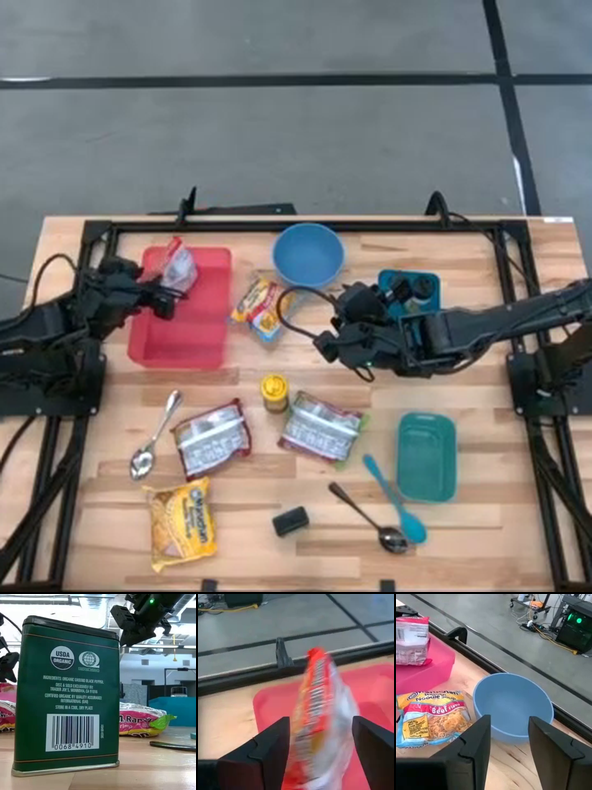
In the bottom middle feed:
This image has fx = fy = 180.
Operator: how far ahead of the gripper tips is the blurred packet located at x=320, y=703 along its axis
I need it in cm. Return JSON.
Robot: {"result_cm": 2.6}
